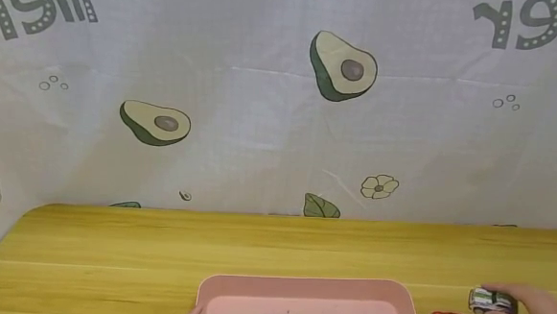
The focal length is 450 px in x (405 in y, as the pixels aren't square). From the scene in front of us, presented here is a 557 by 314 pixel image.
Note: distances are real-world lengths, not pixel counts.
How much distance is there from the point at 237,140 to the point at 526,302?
1.386 ft

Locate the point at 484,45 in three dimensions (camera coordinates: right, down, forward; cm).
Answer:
(24.8, -14.8, 55.3)

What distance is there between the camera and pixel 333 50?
55.6 centimetres

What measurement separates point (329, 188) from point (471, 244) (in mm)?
236

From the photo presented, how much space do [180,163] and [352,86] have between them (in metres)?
0.288

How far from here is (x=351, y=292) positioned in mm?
587

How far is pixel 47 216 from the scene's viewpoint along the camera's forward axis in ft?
2.374

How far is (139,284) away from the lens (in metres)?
0.605

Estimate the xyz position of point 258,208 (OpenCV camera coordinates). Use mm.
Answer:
(-33, 94, 728)

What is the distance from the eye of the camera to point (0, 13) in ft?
1.683

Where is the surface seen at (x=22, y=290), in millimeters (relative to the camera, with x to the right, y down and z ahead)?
(-346, 200, 590)

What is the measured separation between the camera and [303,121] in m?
0.618

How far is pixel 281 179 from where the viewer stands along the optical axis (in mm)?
689

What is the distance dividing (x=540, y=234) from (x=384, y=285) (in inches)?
11.70

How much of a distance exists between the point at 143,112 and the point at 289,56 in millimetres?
216

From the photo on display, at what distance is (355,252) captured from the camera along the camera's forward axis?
25.88 inches

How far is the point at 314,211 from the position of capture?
734 mm
